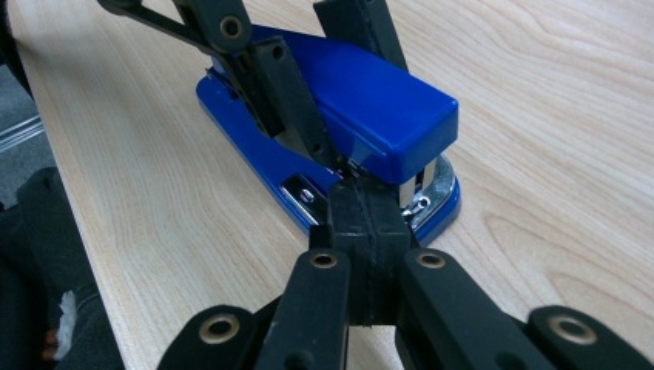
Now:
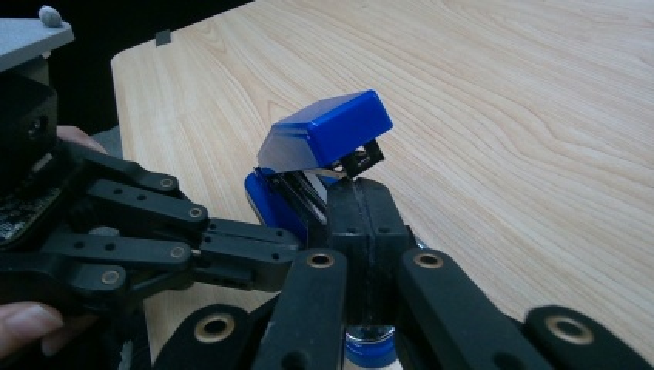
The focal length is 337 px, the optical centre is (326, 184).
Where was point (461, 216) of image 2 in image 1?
hidden
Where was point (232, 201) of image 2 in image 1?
[182, 113]
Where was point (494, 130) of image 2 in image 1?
[481, 25]
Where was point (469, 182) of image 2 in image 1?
[460, 80]
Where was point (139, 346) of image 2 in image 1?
[85, 293]
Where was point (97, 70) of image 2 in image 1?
out of view
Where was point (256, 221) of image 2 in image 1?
[220, 134]
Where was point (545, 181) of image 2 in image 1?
[539, 76]
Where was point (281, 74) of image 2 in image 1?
out of view
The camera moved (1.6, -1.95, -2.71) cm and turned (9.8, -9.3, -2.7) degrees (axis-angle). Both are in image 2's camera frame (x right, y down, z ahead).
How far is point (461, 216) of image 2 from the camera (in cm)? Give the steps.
In image 1: hidden, so can't triangulate
Depth ≈ 17.6 cm
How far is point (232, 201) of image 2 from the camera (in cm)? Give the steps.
In image 1: (182, 113)
Lens distortion: small
With the camera's turn undone = (182, 113) rotated by (-9.8, 9.3, 2.7) degrees = (247, 169)
Disparity in y = 169 − 201 = -32 px
Pixels from centre = 169 − 184 = -15 px
Depth = (focal length × move down − pixels from centre × move ahead) / disparity = (337 × (-1.95) − (-15) × (-2.71)) / (-32) = (-657.15 − 40.65) / (-32) = -697.8 / (-32) = 21.8 cm
